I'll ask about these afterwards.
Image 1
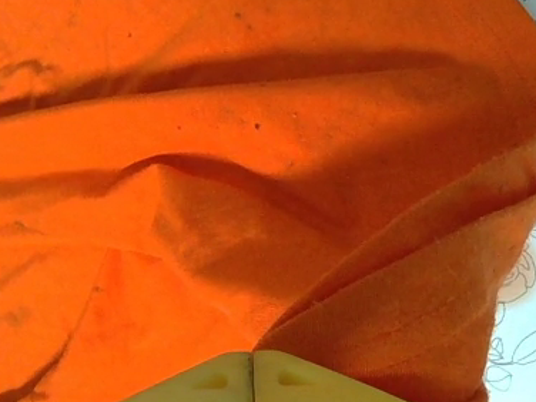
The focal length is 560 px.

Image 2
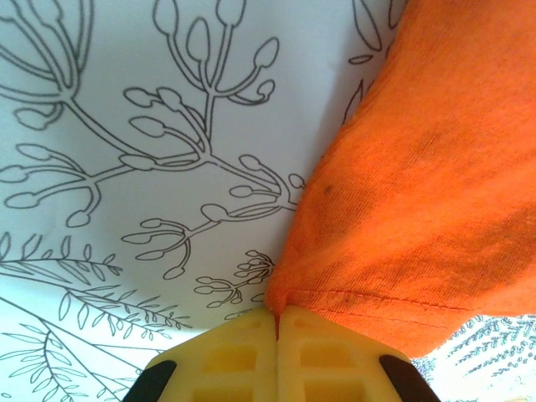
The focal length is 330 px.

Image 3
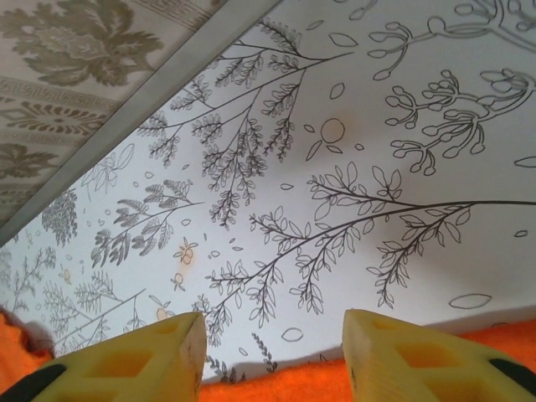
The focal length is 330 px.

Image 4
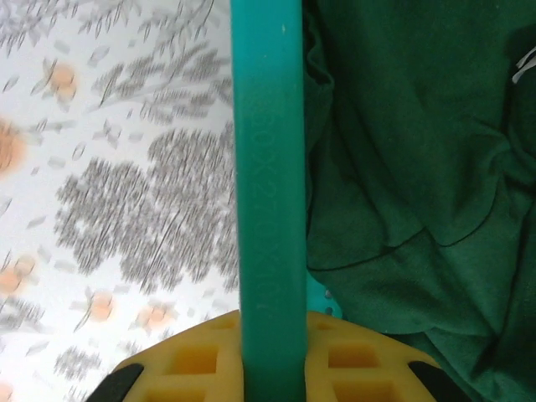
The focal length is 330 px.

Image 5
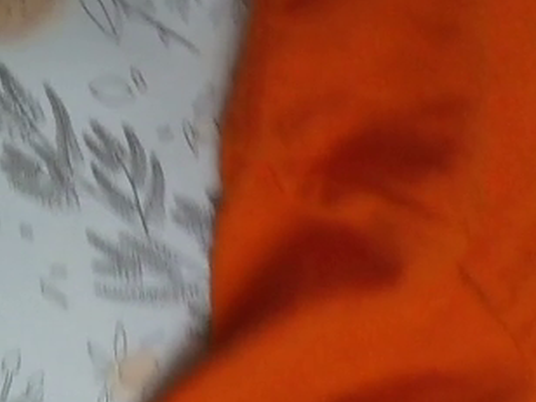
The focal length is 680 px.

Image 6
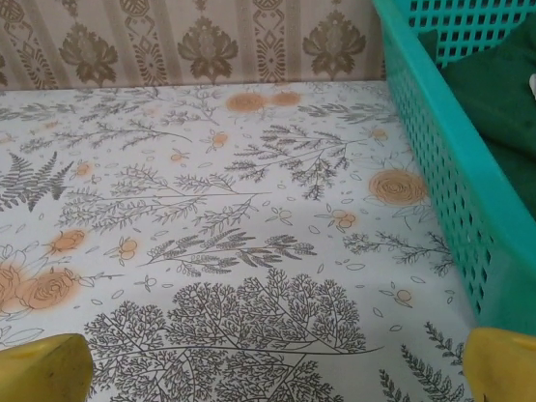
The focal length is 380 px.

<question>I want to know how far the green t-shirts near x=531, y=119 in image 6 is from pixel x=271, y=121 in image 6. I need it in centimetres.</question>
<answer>Roughly 20.2 cm</answer>
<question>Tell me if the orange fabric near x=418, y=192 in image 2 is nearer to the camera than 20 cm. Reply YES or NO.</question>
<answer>YES</answer>
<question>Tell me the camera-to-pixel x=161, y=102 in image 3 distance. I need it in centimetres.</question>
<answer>Roughly 18.2 cm</answer>
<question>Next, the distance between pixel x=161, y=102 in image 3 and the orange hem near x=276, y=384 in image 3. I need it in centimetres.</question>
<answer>Roughly 15.4 cm</answer>
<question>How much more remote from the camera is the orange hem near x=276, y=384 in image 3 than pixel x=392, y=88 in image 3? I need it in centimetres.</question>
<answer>Roughly 3.2 cm</answer>
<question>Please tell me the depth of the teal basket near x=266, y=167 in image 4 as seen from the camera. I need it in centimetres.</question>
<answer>Roughly 6.3 cm</answer>
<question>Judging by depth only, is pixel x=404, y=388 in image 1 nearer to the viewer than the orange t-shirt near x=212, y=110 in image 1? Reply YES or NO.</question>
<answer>YES</answer>
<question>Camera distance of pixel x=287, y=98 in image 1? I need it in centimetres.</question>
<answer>Roughly 22.3 cm</answer>
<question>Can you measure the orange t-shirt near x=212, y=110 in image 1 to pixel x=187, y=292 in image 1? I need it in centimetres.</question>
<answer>Roughly 8.8 cm</answer>
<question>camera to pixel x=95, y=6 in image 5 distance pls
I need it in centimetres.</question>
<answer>Roughly 14.0 cm</answer>
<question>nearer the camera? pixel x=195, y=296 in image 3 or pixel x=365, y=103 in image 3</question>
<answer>Pixel x=365, y=103 in image 3</answer>
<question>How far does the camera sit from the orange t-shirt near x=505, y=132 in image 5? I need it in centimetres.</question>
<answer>Roughly 19.2 cm</answer>
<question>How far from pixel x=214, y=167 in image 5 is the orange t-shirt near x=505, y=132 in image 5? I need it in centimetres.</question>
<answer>Roughly 8.5 cm</answer>
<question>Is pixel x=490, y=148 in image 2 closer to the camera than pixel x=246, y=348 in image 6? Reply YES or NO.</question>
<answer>YES</answer>
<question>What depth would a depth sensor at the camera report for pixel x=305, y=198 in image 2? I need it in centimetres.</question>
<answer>Roughly 7.1 cm</answer>
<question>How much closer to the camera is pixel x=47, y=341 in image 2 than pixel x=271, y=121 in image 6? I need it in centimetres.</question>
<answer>27.2 cm</answer>
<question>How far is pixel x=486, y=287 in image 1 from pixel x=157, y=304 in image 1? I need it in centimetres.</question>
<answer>Roughly 17.5 cm</answer>
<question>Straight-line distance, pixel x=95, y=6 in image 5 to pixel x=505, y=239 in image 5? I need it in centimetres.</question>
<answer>Roughly 13.7 cm</answer>
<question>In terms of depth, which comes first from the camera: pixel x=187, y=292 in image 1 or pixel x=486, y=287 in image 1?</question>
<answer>Pixel x=486, y=287 in image 1</answer>
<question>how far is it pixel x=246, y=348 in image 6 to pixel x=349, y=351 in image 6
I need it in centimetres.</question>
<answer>Roughly 5.3 cm</answer>
